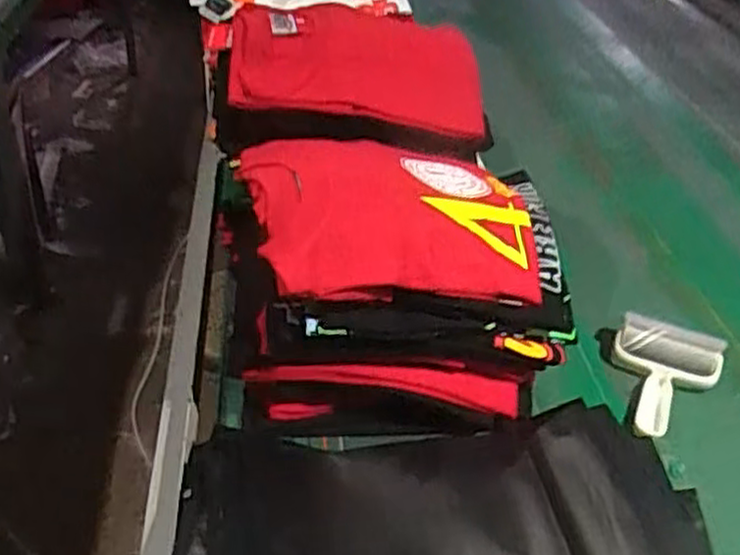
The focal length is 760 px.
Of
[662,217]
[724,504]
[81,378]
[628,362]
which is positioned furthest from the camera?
[81,378]

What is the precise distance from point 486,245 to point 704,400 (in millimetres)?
330

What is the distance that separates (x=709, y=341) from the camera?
33.31 inches

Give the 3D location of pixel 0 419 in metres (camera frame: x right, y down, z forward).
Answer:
(-0.862, 0.331, 1.784)

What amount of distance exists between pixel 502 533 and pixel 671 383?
311 millimetres

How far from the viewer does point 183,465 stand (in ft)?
2.328

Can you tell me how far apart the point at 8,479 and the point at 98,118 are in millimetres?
1427

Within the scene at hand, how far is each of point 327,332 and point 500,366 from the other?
0.596 ft

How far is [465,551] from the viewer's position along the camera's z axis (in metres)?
0.647

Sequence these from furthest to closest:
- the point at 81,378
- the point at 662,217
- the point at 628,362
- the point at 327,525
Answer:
the point at 81,378 > the point at 662,217 > the point at 628,362 > the point at 327,525

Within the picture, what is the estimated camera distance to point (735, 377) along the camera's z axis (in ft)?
2.826

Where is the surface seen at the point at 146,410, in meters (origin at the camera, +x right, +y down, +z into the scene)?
(-0.550, 0.327, 1.883)

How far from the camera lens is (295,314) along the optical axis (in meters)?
0.669

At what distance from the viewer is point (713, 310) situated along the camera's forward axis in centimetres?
96.7

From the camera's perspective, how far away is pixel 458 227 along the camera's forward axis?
713 millimetres

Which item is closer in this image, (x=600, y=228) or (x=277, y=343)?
(x=277, y=343)

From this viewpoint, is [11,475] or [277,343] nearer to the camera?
[277,343]

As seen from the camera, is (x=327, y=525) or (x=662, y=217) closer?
(x=327, y=525)

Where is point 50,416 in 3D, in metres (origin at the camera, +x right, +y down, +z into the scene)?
(-0.766, 0.333, 1.834)

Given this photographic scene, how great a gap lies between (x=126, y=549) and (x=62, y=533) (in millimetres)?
158

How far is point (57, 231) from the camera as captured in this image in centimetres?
229.5

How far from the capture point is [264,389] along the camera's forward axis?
0.753 meters

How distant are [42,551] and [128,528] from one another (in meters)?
0.171
